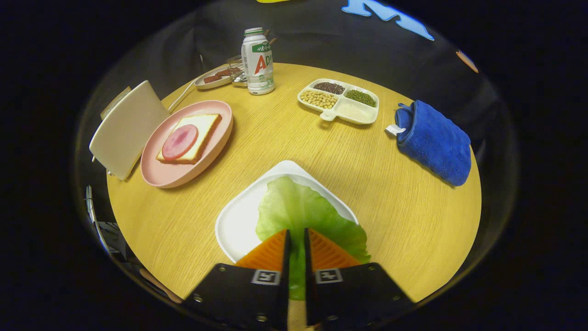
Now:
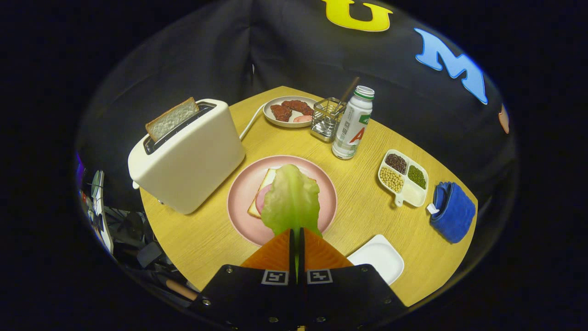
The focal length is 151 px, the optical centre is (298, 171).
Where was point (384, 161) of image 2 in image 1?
[309, 86]
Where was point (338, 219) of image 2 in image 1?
[241, 147]
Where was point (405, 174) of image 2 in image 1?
[340, 94]
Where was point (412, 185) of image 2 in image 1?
[353, 103]
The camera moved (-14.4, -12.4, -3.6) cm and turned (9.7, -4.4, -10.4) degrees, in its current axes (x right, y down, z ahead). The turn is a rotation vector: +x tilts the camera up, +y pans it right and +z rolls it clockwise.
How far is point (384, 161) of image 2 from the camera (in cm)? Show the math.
In image 1: (309, 86)
Lens distortion: too large to triangulate
Depth by eye ~ 34.6 cm
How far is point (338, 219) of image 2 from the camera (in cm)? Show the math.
In image 1: (241, 147)
Lens distortion: too large to triangulate
Depth by eye ~ 27.3 cm
